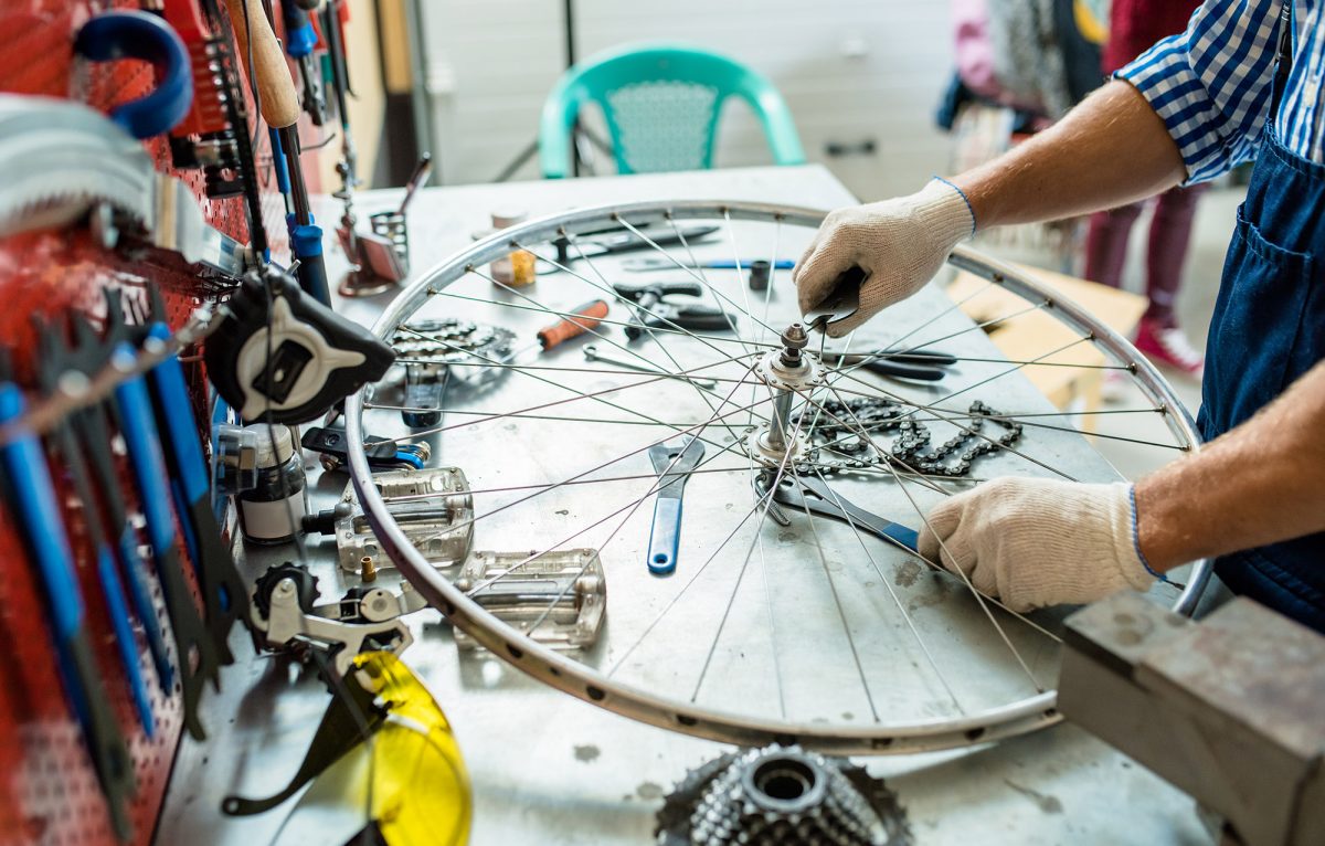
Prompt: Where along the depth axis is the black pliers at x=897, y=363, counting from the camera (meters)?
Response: 1.40

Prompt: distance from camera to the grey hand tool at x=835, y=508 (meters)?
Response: 1.19

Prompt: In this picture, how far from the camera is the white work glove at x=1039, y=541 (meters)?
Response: 1.05

